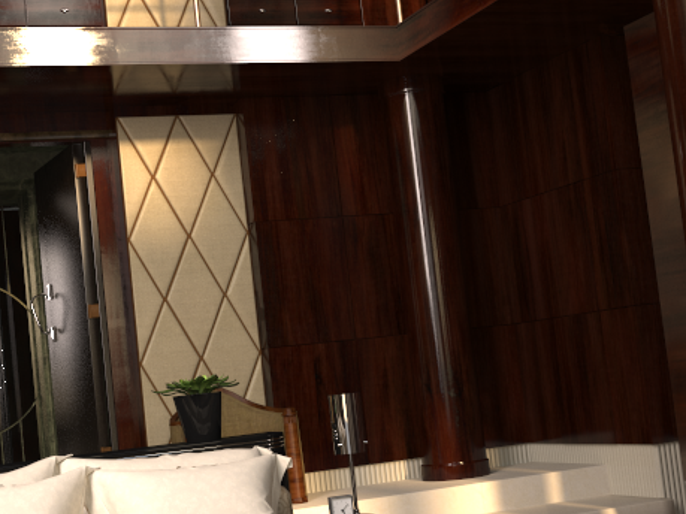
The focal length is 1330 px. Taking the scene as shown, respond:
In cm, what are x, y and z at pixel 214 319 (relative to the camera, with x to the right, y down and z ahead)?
(-62, 30, 632)

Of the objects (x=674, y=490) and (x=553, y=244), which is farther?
(x=553, y=244)

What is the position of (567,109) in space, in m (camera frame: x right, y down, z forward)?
(1.05, -0.69, 6.25)

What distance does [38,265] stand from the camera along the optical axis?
7736 millimetres

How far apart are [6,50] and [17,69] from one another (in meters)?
0.09

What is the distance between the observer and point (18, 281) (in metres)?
7.88

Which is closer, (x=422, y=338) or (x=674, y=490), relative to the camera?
(x=674, y=490)

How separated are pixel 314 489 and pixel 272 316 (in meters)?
0.85

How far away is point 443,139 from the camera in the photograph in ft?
21.0

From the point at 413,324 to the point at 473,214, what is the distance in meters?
0.80

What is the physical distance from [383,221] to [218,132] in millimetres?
932

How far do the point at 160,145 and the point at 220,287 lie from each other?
74 centimetres

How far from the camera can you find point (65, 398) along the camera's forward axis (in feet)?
22.0

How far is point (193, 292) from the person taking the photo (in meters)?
6.29

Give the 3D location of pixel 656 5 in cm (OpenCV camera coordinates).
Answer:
(105, -84, 446)

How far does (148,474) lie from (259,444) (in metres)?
0.81

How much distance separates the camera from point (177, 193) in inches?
249

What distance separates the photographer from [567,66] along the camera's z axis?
6222mm

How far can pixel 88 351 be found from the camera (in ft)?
20.6

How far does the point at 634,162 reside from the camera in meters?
5.96

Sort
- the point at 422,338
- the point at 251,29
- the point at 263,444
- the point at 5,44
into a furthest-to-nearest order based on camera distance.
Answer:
the point at 422,338, the point at 251,29, the point at 5,44, the point at 263,444

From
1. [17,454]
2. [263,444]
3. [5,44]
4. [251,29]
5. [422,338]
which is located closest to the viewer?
[263,444]

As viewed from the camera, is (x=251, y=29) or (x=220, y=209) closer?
(x=251, y=29)
